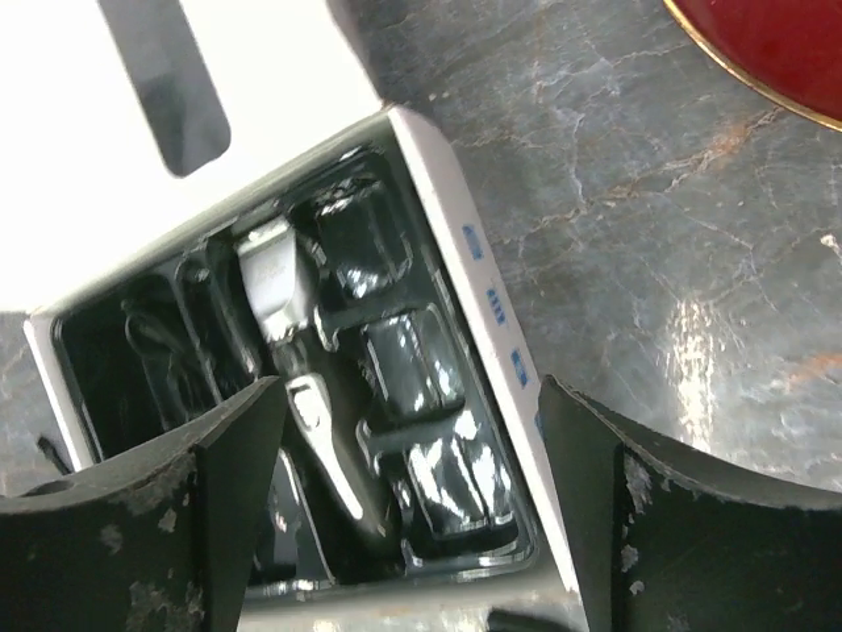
How far left or right of the fingertips is the slim clipper seen at <300, 382>?
Should be 56 millimetres left.
Work out how far left or right the black tray seen at <99, 356> is from the claw.
It's 187 millimetres left.
how far in front of the tool tip is the slim clipper seen at <300, 382>, along the approach
Estimated 60 millimetres.
Is the black tray seen at <99, 356> beyond where the jaws end up after a 160 millimetres advance along their pointing direction? Write 1 for yes and 0 for no.
0
